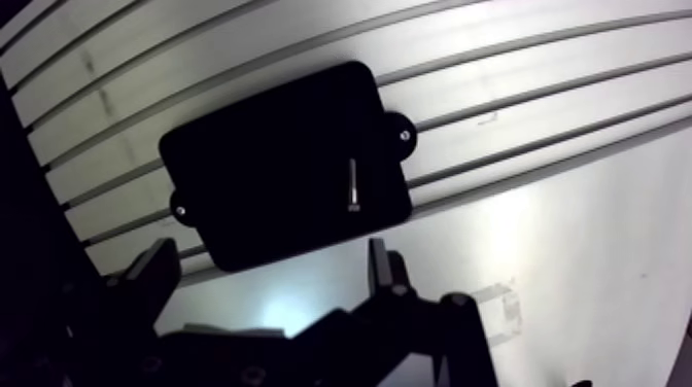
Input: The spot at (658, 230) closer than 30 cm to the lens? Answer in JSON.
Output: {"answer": false}
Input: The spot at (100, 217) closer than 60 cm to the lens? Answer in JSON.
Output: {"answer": true}
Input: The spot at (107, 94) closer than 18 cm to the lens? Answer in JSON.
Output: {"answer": false}
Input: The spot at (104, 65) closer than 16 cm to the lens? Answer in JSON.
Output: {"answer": false}
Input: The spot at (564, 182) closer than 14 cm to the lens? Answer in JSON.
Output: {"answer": false}
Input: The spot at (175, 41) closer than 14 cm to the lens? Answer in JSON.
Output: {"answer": false}
